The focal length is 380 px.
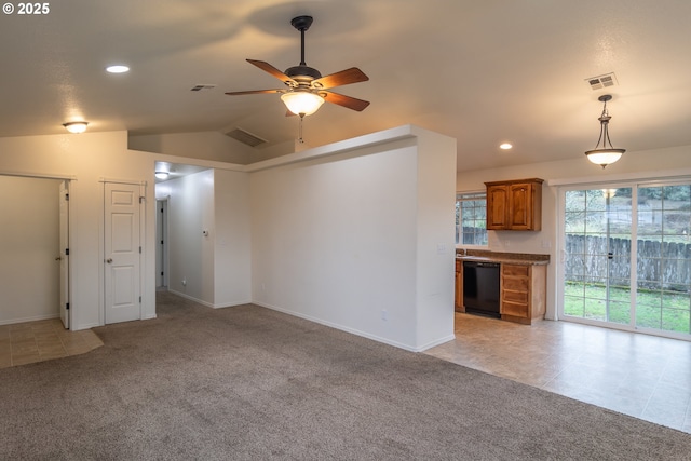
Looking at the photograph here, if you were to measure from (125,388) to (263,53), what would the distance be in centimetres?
316

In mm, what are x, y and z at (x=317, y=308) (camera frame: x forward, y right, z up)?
(5531, -401, -1132)

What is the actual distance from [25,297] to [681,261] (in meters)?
8.98

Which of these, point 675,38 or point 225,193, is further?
point 225,193

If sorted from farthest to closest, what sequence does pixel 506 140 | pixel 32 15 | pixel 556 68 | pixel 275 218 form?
pixel 275 218 → pixel 506 140 → pixel 556 68 → pixel 32 15

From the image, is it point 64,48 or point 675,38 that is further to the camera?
point 675,38

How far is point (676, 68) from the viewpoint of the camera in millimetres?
3357

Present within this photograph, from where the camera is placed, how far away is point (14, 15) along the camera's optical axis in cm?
198

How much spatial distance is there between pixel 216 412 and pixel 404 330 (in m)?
2.27

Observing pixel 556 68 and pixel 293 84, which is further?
pixel 556 68

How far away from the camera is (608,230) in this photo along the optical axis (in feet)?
17.9

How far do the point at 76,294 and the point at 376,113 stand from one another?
15.5 ft

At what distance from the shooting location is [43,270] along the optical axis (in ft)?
18.4

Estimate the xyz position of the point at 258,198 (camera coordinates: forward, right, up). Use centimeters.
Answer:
(674, -154, 57)

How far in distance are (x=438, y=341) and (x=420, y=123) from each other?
288 cm

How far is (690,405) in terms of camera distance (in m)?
3.01

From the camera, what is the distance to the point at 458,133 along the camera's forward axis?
5348 millimetres

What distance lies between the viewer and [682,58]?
10.5 ft

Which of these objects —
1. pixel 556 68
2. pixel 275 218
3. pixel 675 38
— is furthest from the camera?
pixel 275 218

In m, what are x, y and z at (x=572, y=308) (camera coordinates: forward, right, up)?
(5.80, 3.47, -1.19)

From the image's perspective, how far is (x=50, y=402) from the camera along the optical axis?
2984 mm

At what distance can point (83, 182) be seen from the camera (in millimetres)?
5164

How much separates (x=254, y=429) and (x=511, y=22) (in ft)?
12.0
